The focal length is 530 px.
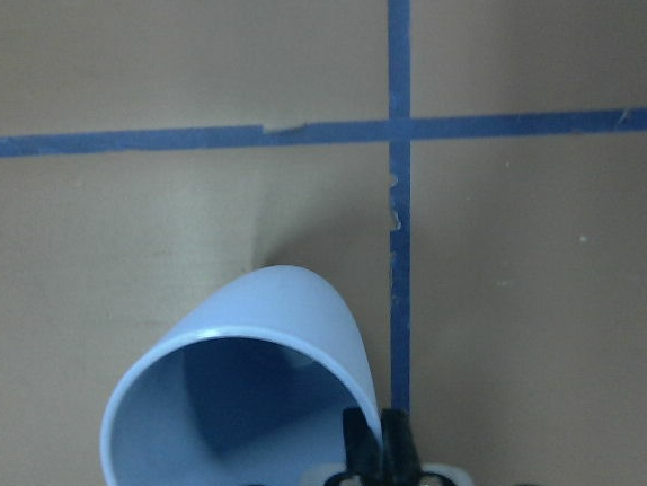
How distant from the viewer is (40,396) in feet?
0.954

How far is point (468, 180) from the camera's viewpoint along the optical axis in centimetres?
24.2

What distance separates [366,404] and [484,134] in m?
0.143

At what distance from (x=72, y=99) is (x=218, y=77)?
0.069m

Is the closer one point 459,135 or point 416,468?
point 416,468

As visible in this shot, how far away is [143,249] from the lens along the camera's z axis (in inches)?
10.38

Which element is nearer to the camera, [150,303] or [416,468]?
[416,468]

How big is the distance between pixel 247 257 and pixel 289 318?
0.342ft

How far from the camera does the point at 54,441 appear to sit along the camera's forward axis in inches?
11.72

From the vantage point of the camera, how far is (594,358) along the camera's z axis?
10.19 inches

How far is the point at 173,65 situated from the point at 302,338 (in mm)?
153

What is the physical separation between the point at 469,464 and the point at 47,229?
250mm

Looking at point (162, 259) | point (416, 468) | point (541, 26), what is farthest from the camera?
point (162, 259)

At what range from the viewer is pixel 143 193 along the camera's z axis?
25.6 centimetres

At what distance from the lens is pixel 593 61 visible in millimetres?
224

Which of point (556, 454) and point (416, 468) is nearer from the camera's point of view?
point (416, 468)

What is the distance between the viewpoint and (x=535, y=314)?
0.255 metres

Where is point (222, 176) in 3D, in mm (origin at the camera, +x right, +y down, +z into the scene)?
(-47, -31, 251)

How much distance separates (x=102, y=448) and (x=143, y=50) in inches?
6.66

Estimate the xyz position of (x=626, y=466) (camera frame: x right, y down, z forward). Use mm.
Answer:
(161, 119, 272)

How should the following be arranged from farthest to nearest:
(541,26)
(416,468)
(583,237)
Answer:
(583,237) > (541,26) > (416,468)

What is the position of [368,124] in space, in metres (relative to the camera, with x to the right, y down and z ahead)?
(0.020, -0.053, 0.239)

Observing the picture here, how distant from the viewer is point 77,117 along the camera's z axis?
249mm
